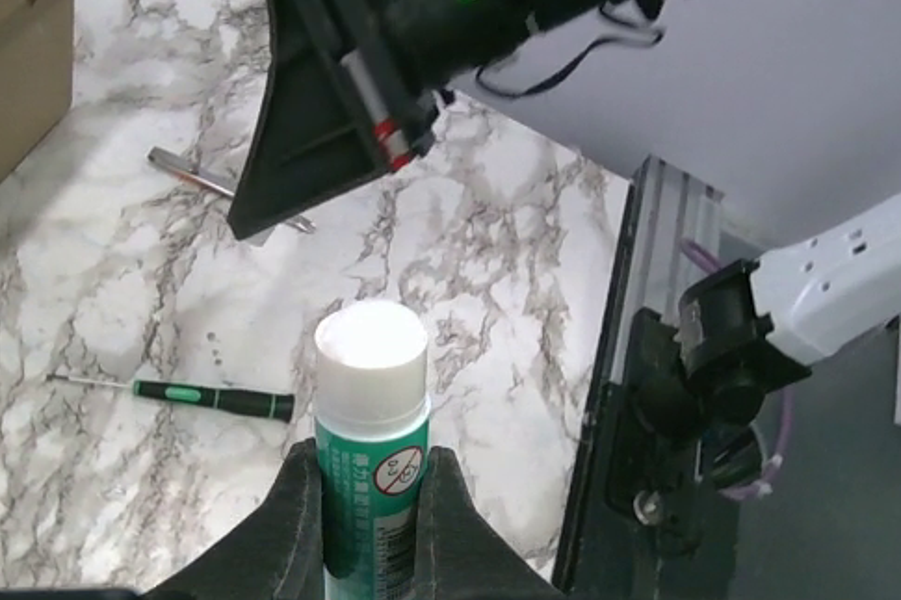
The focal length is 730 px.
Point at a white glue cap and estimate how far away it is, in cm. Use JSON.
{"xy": [374, 340], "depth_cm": 10.9}
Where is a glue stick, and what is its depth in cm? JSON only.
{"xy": [368, 400], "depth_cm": 11.0}
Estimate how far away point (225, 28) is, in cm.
63.8
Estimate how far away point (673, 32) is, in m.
0.646
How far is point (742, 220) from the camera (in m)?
0.762
